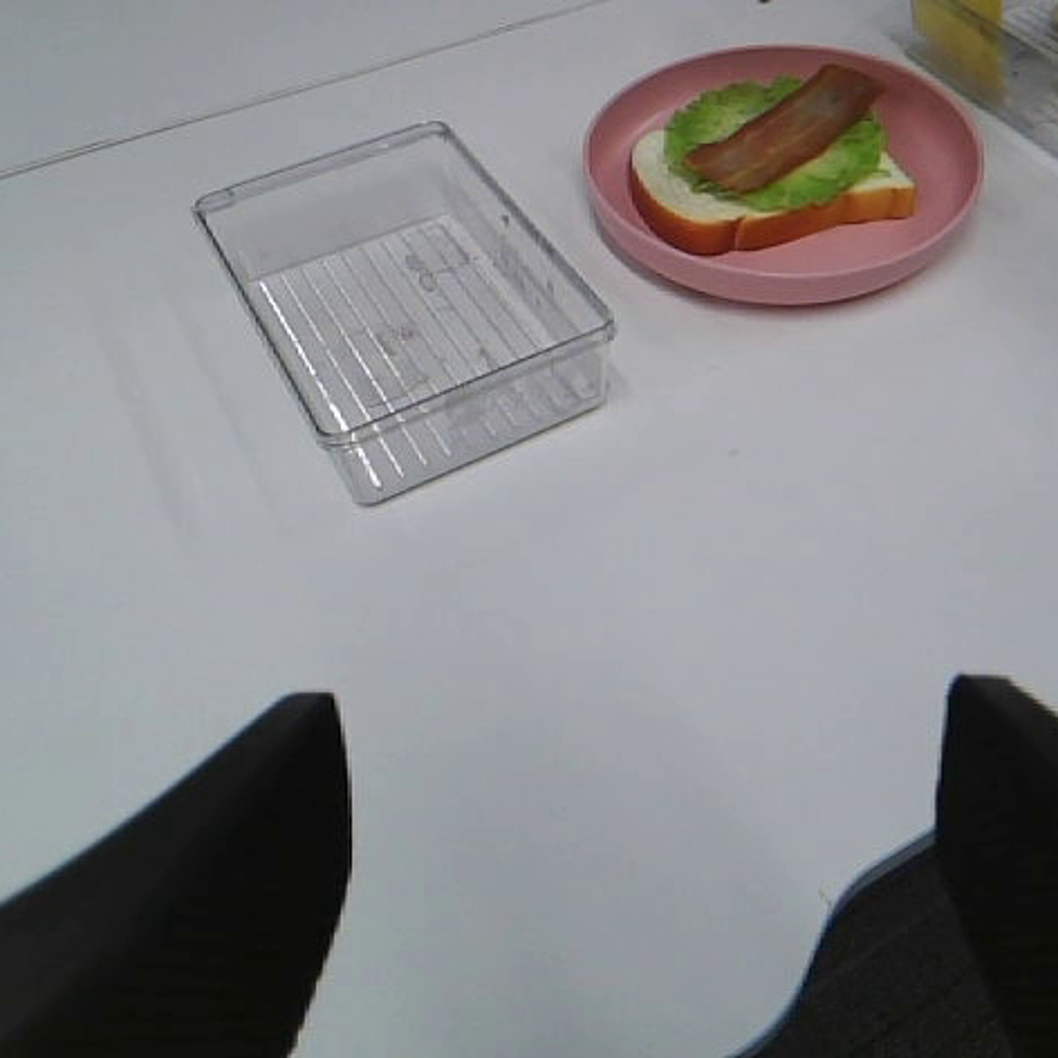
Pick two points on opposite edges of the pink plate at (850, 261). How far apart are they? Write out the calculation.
True span ≈ 20.5 cm
Opposite edges: (588, 174), (980, 174)
Apparent span = 980 − 588 = 392 px
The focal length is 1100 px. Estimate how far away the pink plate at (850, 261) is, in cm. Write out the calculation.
Distance from the camera = focal length × true span ÷ apparent span = 1100 × 20.5 ÷ 392 = 57.5 cm
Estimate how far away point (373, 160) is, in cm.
56.5
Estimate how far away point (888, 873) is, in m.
0.369
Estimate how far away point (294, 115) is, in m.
0.674
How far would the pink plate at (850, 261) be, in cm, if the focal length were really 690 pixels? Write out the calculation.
Distance from the camera = focal length × true span ÷ apparent span = 690 × 20.5 ÷ 392 = 36.1 cm
